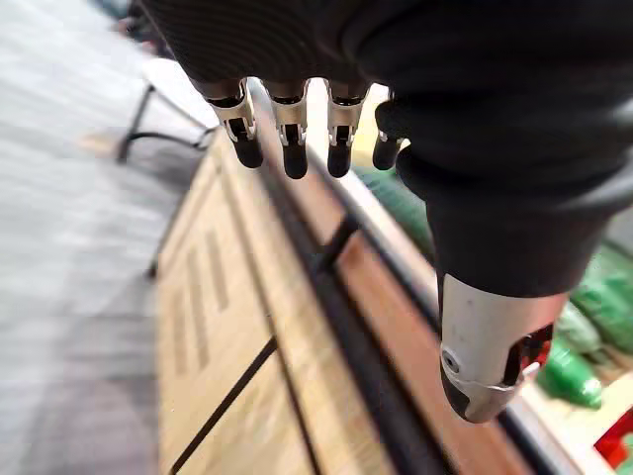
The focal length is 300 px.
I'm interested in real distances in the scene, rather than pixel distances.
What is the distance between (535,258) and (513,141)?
26 mm

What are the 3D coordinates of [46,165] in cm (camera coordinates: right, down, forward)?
(-90.5, -26.3, 97.0)

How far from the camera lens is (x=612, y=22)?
3.8 centimetres

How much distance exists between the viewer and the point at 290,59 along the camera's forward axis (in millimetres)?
74

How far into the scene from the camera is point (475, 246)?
0.065 metres

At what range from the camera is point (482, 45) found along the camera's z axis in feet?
0.145

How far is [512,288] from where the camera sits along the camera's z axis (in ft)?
0.220

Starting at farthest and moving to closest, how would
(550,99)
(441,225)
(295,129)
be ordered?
1. (295,129)
2. (441,225)
3. (550,99)

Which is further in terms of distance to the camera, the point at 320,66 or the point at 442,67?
the point at 320,66

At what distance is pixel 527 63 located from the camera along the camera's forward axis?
4.3cm

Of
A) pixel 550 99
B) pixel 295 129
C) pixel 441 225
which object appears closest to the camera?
pixel 550 99

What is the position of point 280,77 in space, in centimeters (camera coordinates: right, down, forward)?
(-1.2, -4.6, 8.1)

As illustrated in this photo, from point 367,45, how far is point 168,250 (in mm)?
935

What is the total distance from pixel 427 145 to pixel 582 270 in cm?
4.3

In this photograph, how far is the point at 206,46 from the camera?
73 millimetres

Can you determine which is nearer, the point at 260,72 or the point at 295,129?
the point at 260,72

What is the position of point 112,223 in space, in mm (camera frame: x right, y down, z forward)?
(-677, -75, 953)

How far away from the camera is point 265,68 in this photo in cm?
7.8

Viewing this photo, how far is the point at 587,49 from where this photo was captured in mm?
40

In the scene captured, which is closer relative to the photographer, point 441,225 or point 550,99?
point 550,99

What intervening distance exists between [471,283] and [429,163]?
30 millimetres

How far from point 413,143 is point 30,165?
1311 millimetres

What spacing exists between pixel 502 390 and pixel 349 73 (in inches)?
3.84
